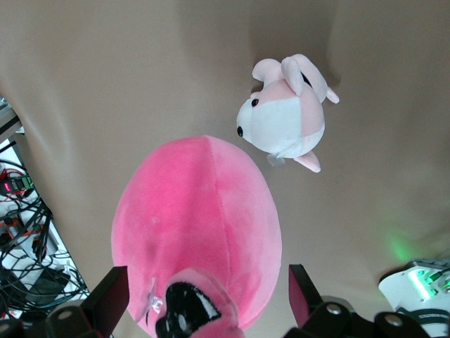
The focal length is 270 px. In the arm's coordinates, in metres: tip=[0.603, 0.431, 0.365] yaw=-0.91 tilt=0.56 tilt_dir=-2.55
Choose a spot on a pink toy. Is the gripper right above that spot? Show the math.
Pink toy: pixel (197, 236)
Going straight down, the gripper lands at: (226, 67)
Offset right in the picture ≈ -0.007 m
Offset up in the picture ≈ 0.014 m (measured parallel to the ground, though from here the point appears below the landing spot)
Picture right, in the arm's axes = (cos(yaw), sin(yaw)) = (cos(-0.91), sin(-0.91)) = (0.614, -0.790)
Picture up, in the arm's axes = (-sin(yaw), cos(yaw)) = (0.790, 0.614)
Move = offset right × picture right + offset up × picture up = -0.007 × (0.614, -0.790) + 0.014 × (0.790, 0.614) = (0.007, 0.014) m
New position = tip + move = (0.603, 0.431) + (0.007, 0.014) = (0.610, 0.445) m
Length of the move = √(0.007² + 0.014²) = 0.016 m
Lined up (within 0.02 m)? 0.016 < 0.02, so yes
